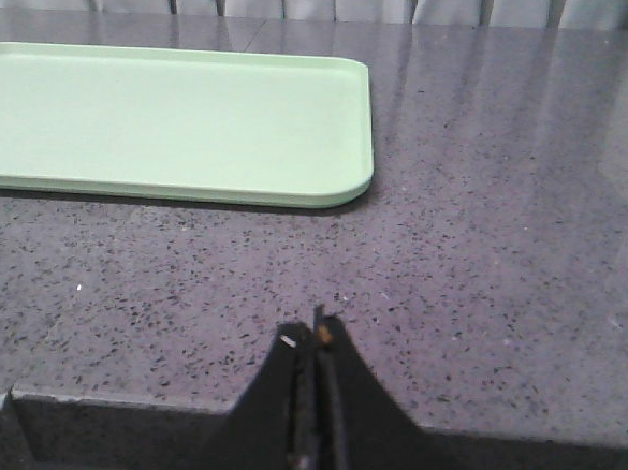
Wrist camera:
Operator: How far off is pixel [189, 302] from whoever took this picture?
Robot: 0.223m.
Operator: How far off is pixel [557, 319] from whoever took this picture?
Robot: 0.223m.
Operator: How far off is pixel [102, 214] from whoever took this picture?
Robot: 0.278m.
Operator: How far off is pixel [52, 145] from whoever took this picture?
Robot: 0.339m.
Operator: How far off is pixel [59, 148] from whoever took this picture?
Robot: 0.335m.
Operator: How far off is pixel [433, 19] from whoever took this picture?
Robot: 0.703m.
